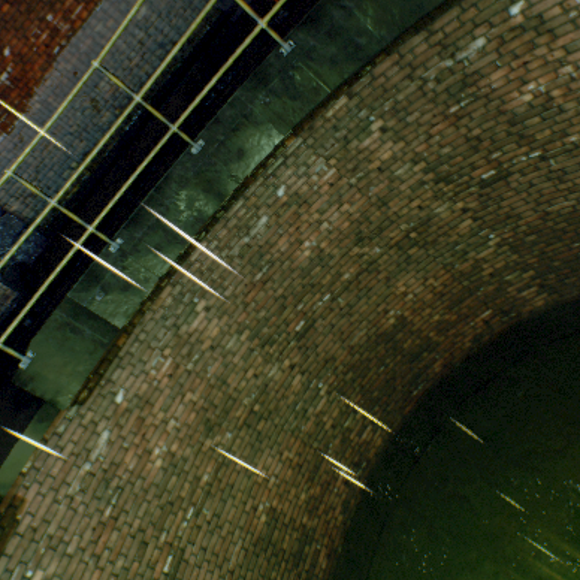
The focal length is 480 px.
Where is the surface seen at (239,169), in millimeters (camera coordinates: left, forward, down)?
(556, 5187, -1363)

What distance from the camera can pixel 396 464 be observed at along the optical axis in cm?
777

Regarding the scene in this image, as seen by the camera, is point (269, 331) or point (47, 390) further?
point (269, 331)

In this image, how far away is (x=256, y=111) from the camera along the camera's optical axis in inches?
189

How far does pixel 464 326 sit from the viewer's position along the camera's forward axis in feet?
23.0

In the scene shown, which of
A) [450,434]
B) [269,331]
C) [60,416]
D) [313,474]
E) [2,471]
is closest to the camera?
[2,471]

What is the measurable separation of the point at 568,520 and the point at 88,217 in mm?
10004

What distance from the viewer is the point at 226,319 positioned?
6.31m

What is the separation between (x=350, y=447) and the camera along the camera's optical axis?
7.39 m

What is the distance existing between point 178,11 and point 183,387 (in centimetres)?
578

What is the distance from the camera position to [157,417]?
239 inches

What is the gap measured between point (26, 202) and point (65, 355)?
3988 millimetres

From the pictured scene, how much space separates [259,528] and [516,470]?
4.62m

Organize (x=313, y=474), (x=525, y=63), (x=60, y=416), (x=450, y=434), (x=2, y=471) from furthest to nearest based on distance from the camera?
(x=450, y=434) > (x=313, y=474) > (x=60, y=416) > (x=2, y=471) > (x=525, y=63)

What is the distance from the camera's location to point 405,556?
788 centimetres

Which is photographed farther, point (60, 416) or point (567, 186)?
point (60, 416)

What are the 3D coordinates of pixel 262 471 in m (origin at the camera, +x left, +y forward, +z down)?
(0.36, 6.77, 2.33)

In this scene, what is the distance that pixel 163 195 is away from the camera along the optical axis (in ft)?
17.2

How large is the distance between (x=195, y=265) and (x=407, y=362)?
3.45 m

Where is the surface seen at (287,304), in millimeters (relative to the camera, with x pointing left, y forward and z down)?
(26, 6472, 142)

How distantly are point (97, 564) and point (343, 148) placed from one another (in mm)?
5142

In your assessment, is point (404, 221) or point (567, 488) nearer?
point (404, 221)

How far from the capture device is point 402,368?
7.30 meters
